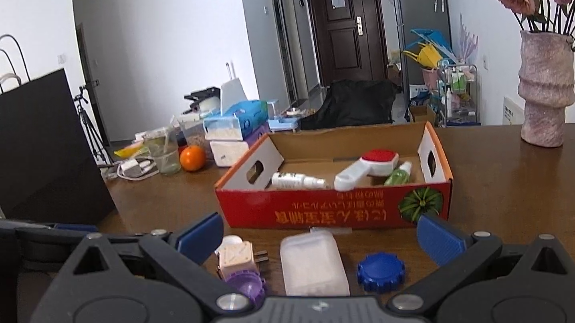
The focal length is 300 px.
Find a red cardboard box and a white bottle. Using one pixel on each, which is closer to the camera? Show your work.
Red cardboard box: pixel (250, 203), depth ≈ 40.7 cm
White bottle: pixel (305, 181), depth ≈ 50.0 cm
Depths: 40.7 < 50.0
Closer to the camera: red cardboard box
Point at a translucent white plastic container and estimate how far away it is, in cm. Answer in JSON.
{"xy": [310, 257], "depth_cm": 30.3}
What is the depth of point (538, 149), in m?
0.507
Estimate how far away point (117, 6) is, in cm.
290.0
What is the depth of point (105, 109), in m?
3.590
